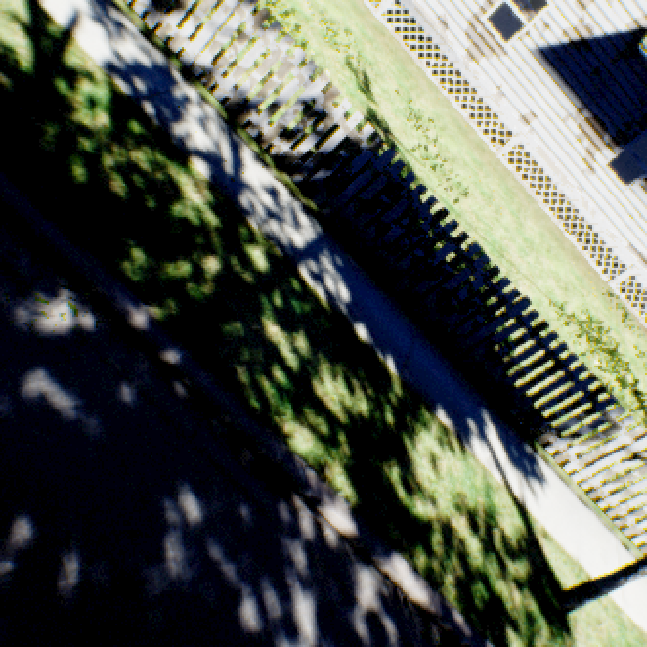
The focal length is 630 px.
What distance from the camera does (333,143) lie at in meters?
7.45

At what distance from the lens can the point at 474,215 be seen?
1233 centimetres

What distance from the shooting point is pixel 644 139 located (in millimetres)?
23750

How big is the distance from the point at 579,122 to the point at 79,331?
578 inches

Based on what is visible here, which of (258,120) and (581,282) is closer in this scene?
(258,120)

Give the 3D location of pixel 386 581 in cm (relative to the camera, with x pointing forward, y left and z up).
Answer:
(534, -55, -210)

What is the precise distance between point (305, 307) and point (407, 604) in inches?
113

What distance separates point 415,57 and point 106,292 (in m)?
13.8

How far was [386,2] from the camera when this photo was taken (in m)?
15.7

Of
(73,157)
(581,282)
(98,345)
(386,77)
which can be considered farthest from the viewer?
(581,282)

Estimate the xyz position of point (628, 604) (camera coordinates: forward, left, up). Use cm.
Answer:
(760, -377, -344)

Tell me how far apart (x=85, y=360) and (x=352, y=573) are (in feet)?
8.54

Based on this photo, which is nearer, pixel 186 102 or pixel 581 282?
pixel 186 102

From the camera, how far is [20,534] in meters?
3.75

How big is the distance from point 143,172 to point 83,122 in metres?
0.65

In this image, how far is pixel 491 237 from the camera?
1234cm

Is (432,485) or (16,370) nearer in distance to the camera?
(16,370)

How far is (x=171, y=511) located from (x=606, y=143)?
15159mm

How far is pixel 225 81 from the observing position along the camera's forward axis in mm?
7542

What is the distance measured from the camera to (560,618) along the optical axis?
6.48 meters

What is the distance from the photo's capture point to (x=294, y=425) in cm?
544

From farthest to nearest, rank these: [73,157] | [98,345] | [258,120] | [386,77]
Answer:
[386,77] > [258,120] > [73,157] > [98,345]

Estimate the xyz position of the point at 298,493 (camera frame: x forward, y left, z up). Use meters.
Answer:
(5.23, 0.17, -1.34)
